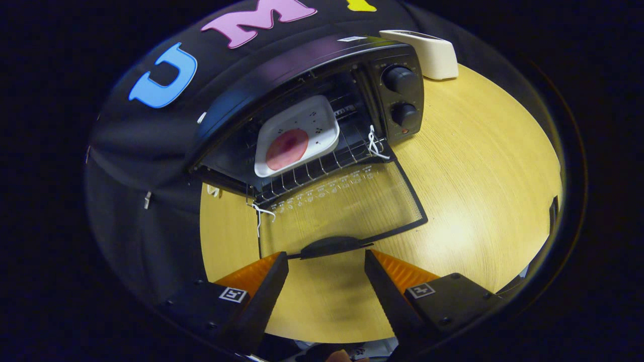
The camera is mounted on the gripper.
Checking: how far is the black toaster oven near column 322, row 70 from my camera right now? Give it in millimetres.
111 mm.
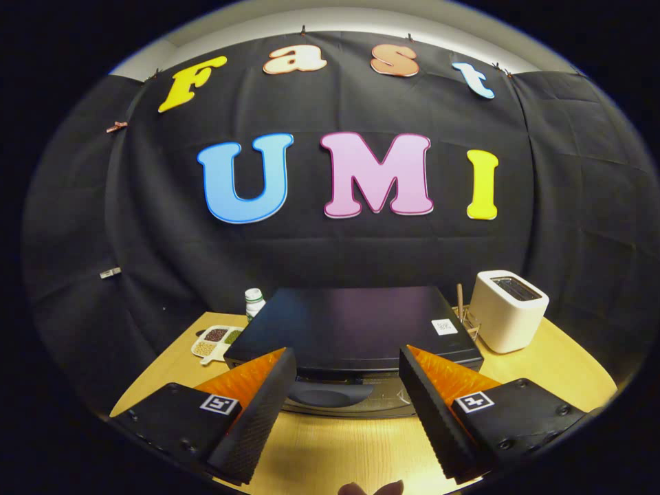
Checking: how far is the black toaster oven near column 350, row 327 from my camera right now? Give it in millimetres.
293 mm.
